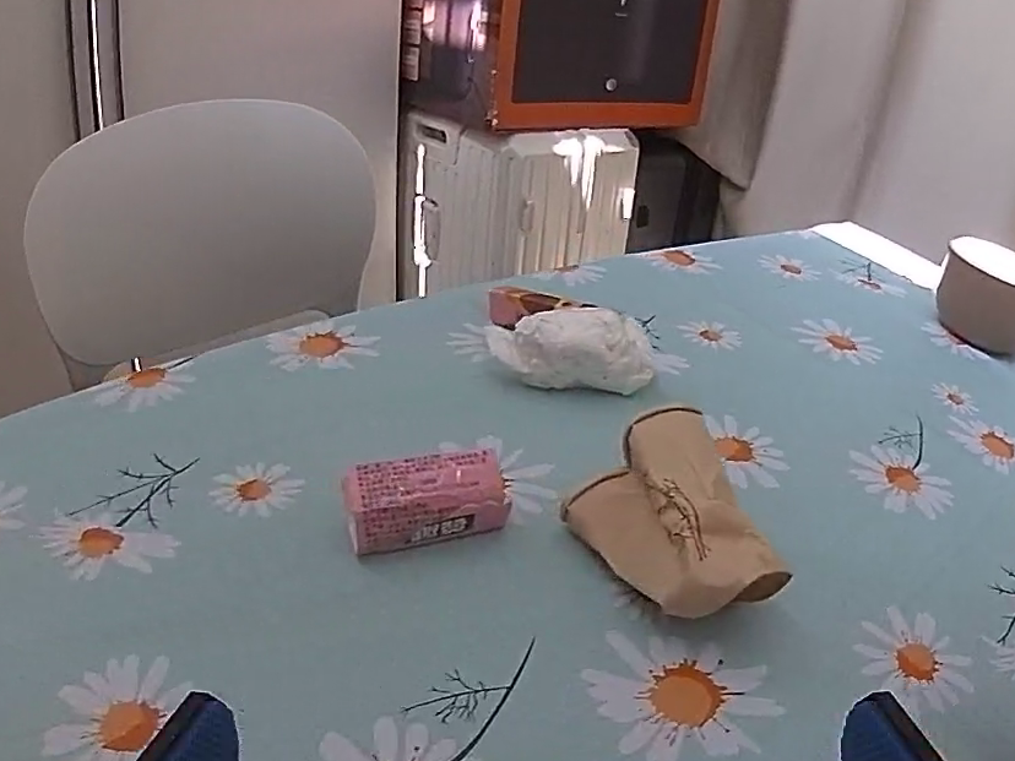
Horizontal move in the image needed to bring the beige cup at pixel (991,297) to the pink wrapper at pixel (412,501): left.
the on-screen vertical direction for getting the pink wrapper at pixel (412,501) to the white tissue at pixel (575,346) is up
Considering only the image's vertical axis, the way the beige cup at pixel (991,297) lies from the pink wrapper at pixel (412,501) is up.
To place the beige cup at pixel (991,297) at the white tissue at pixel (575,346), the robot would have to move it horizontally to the left in the image.
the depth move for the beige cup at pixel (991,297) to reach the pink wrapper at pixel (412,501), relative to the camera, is closer
